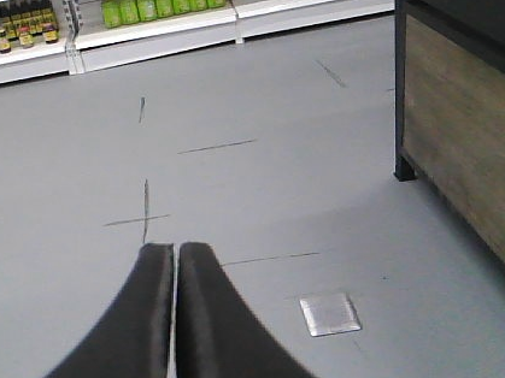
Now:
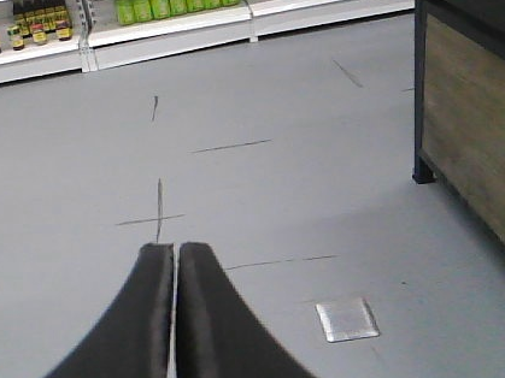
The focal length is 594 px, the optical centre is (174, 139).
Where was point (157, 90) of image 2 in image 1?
[144, 92]
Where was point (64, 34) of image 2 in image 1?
[51, 36]
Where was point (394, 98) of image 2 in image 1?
[377, 97]
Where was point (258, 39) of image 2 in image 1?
[244, 40]
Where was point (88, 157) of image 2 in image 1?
[75, 158]
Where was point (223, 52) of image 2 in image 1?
[209, 54]
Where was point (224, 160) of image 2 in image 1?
[211, 160]
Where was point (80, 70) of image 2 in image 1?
[67, 72]
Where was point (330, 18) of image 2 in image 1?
[315, 20]
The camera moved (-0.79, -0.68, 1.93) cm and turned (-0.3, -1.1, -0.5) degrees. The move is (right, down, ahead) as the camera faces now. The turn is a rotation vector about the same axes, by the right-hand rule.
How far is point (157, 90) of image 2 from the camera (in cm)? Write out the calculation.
Match in image 1: (144, 92)
Lens distortion: small
Without the rotation = (144, 92) rotated by (0.3, 1.1, 0.5) degrees = (156, 89)
Disparity in x = 156 - 157 = -1 px, too small to triangulate
Depth by eye ~ 284.5 cm
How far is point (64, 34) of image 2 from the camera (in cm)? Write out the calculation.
Match in image 1: (51, 36)
Lens distortion: small
Without the rotation = (51, 36) rotated by (0.3, 1.1, 0.5) degrees = (64, 32)
Disparity in y = 32 - 34 = -2 px, too small to triangulate
Depth by eye ~ 334.7 cm
